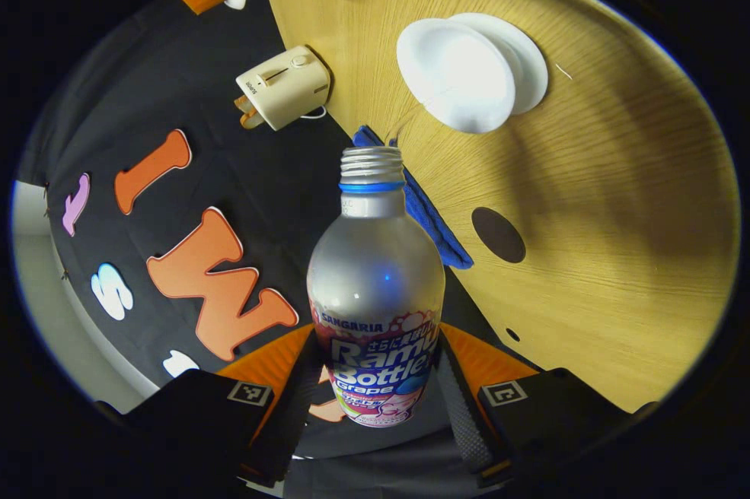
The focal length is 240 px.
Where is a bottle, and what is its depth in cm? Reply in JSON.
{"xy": [377, 293], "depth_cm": 8.7}
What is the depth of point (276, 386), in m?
0.073
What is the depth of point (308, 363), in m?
0.103
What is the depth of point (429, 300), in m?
0.096
